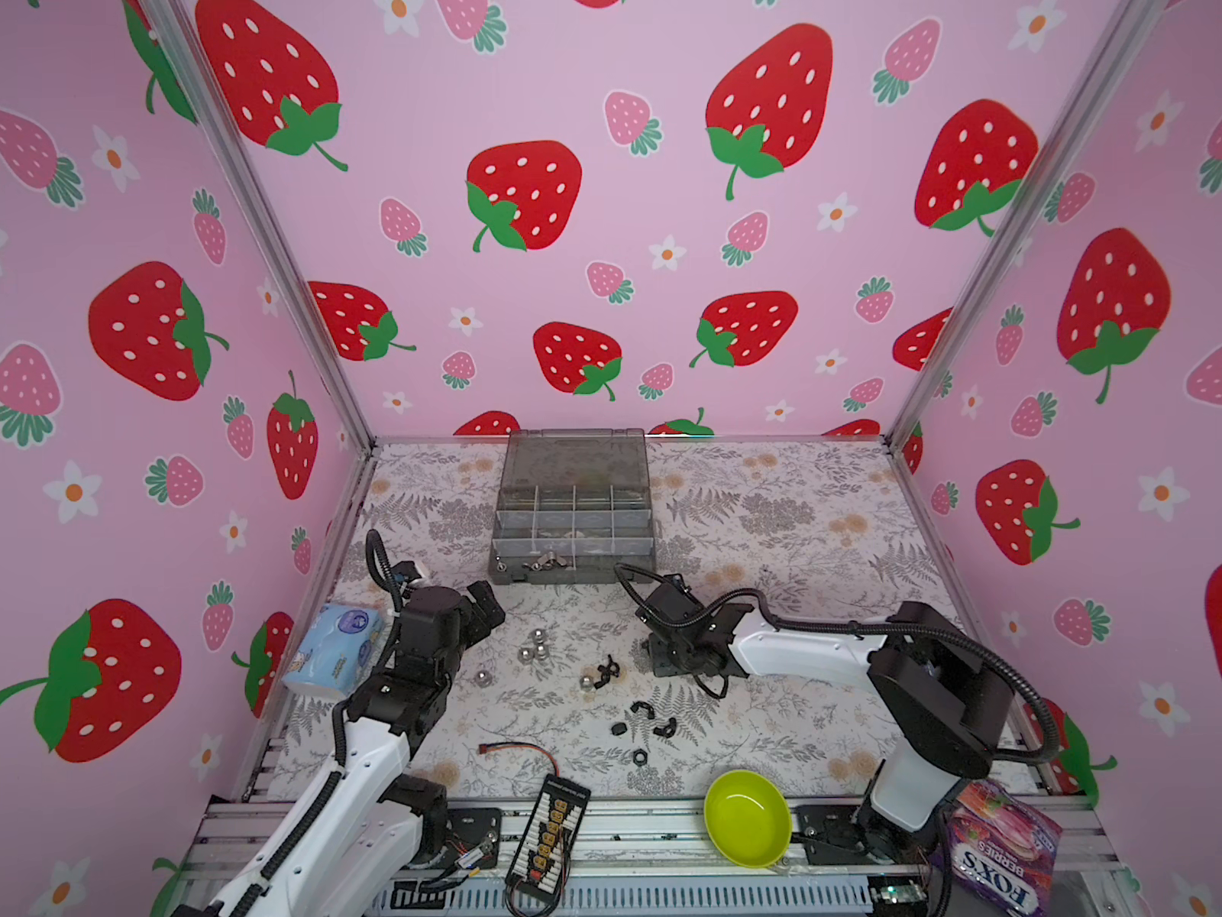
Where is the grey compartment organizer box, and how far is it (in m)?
(577, 508), 1.121 m
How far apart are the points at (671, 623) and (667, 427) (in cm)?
63.6
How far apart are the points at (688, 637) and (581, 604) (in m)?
0.316
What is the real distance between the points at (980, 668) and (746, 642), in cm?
21.6
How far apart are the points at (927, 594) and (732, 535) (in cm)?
35.3
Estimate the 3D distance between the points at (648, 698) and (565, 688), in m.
0.133
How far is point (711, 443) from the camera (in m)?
1.235
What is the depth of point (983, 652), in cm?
42.4
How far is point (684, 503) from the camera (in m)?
1.123
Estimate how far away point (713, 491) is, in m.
1.145
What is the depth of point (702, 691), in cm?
78.2
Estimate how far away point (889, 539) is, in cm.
107.2
